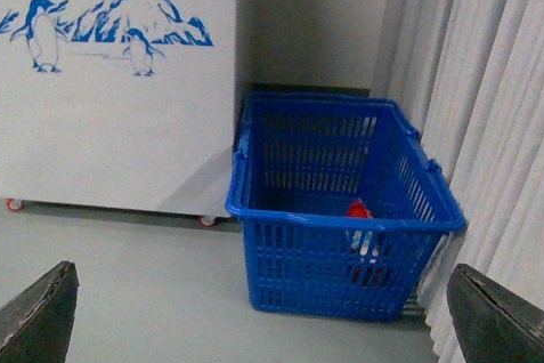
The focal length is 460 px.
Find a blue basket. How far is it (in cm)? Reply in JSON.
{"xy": [313, 264], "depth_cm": 73.5}
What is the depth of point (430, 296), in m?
0.751
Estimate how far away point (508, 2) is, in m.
0.534
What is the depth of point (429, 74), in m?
0.784
